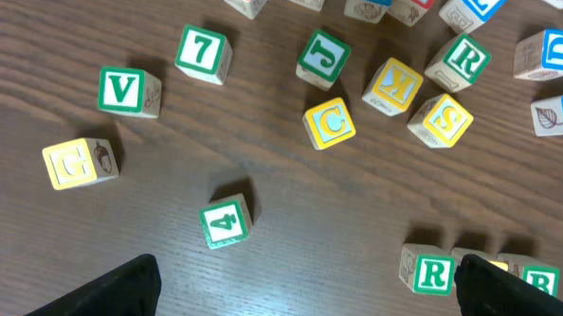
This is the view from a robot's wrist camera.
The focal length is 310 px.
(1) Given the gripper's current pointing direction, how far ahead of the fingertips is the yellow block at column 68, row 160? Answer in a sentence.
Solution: The yellow block at column 68, row 160 lies ahead of the gripper tips, along the gripper axis, by 12 centimetres.
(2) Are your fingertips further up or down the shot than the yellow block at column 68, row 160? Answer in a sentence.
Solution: The fingertips are further down in the shot.
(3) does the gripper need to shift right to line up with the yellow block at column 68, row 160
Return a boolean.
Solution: False
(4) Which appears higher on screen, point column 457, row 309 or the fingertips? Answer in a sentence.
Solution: The fingertips are higher in the camera image.
